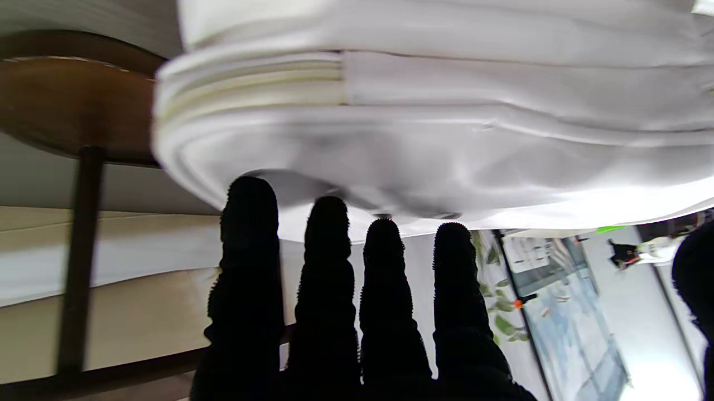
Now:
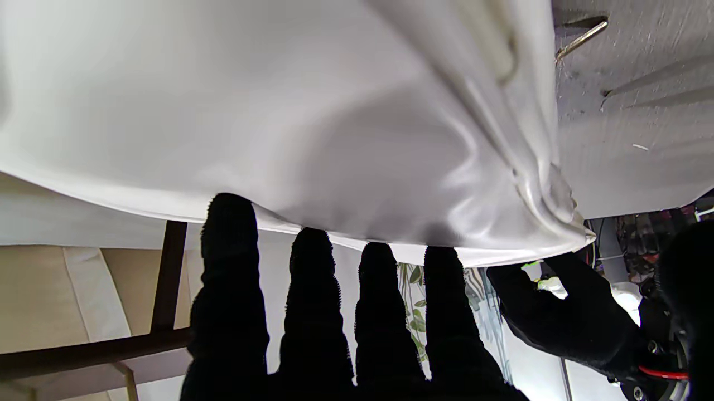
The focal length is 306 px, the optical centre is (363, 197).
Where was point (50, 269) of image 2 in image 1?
[179, 286]
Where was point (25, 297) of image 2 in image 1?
[167, 310]
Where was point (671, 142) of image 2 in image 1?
out of view
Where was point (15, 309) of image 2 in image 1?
[162, 321]
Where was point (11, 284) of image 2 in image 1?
[155, 302]
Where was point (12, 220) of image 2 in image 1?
[146, 251]
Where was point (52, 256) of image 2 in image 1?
[178, 276]
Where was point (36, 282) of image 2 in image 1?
[172, 297]
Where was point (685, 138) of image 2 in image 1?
out of view
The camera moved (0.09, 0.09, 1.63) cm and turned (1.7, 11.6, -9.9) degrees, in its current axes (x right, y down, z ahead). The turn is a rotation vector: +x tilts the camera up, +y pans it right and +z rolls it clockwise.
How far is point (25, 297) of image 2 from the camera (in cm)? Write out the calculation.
Match in image 1: (167, 310)
Lens distortion: too large to triangulate
Depth: about 30.1 cm
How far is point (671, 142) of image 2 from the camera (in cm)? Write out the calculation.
Match in image 1: out of view, so can't triangulate
Depth: about 31.2 cm
